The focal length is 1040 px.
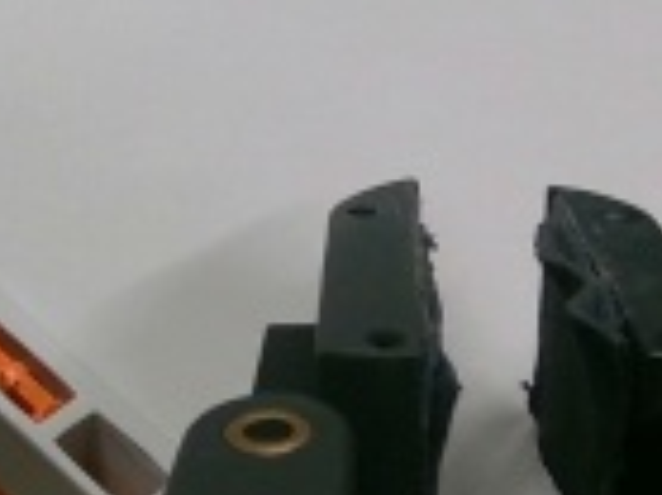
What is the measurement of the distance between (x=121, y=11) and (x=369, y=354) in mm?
81

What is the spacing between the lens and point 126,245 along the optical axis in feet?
0.367

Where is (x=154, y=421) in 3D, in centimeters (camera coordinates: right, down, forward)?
(-1.6, 1.6, 9.5)

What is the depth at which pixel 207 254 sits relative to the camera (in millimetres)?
111

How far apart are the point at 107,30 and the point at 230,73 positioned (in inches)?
0.65

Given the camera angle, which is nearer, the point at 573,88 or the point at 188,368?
the point at 188,368

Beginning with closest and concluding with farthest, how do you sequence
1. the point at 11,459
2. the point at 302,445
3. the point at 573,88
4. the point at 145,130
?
the point at 302,445 < the point at 11,459 < the point at 145,130 < the point at 573,88

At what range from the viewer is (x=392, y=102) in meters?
0.140

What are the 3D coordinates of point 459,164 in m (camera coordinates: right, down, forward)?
(0.017, -0.011, 0.135)

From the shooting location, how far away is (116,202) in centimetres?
11.6

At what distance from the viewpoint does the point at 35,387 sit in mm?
96

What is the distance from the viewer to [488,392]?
10.0 centimetres

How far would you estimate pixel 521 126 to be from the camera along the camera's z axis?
143 mm

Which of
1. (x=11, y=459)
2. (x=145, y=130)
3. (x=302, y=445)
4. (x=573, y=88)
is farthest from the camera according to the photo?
(x=573, y=88)

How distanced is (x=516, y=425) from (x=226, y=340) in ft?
0.096

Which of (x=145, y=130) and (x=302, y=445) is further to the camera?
(x=145, y=130)

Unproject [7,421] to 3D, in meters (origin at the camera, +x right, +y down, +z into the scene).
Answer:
(-0.028, 0.015, 0.092)

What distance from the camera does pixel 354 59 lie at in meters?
0.144

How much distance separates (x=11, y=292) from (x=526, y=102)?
0.078 metres

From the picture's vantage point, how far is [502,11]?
16.1cm

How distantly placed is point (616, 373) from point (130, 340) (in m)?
0.050

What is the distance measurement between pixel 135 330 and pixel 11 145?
0.028 metres

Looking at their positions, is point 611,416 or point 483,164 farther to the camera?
point 483,164
